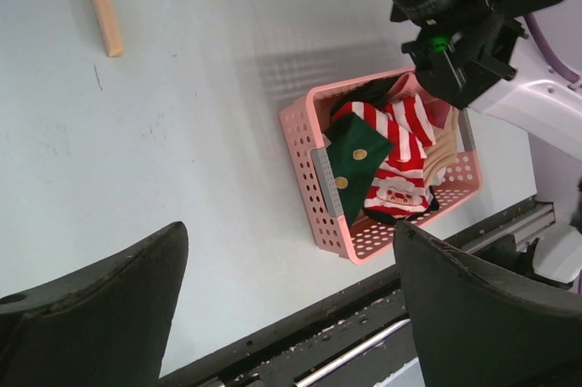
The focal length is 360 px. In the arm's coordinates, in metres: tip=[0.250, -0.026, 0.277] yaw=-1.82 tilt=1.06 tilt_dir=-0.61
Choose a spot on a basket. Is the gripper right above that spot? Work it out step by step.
Basket: pixel (308, 152)
Where the gripper would land: (158, 221)
Offset right in the image ≈ 0.159 m
Offset up in the image ≈ 0.080 m
Image right, in the arm's axes = (cos(yaw), sin(yaw)) = (cos(-1.82), sin(-1.82)) = (-0.247, -0.969)
Image up, in the arm's axes = (-sin(yaw), cos(yaw)) = (0.969, -0.247)
Move = offset right · image right + offset up · image up = 0.159 · (-0.247, -0.969) + 0.080 · (0.969, -0.247) = (0.038, -0.174) m
Target = tip + move = (0.250, -0.026) + (0.038, -0.174) = (0.288, -0.200) m
Length of the move = √(0.038² + (-0.174)²) = 0.178 m
Lined up (within 0.02 m)? 0.178 ≥ 0.02, so no
